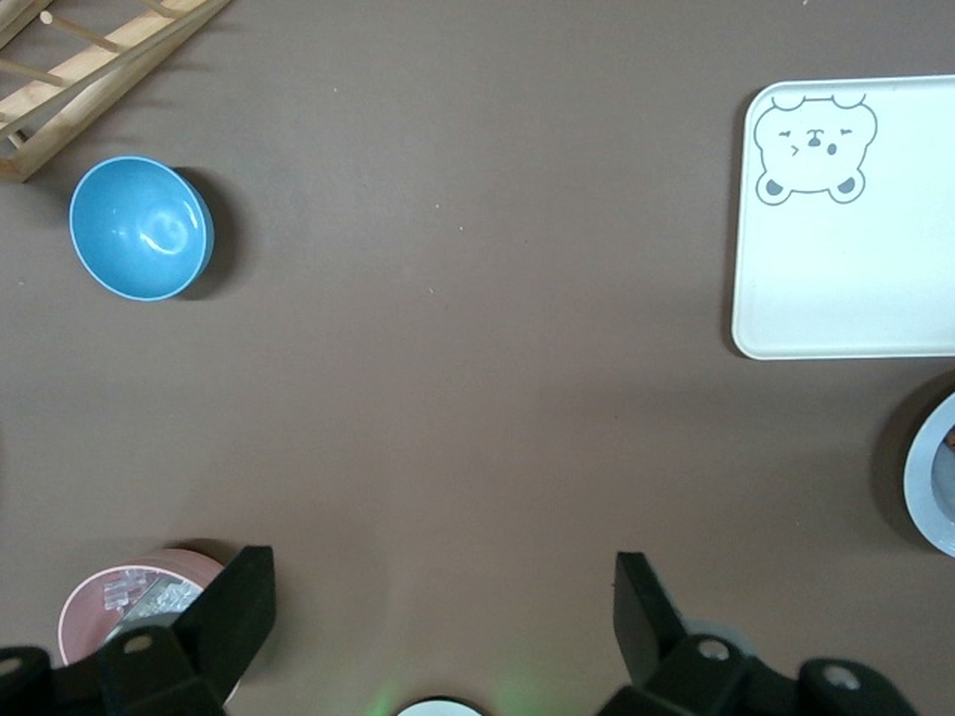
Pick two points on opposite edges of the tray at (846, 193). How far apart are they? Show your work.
Physical size ≈ 26.9 cm
Opposite edges: (843, 81), (843, 357)
Apparent size = 357 - 81 = 276 px
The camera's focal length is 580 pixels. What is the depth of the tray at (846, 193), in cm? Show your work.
Depth = focal length * physical size / apparent size = 580 * 26.9 / 276 = 56.5 cm
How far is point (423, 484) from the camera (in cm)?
64.9
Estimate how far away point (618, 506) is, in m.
0.65
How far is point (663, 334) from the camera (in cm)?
60.4
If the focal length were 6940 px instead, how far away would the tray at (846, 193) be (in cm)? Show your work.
Depth = focal length * physical size / apparent size = 6940 * 26.9 / 276 = 676.4 cm
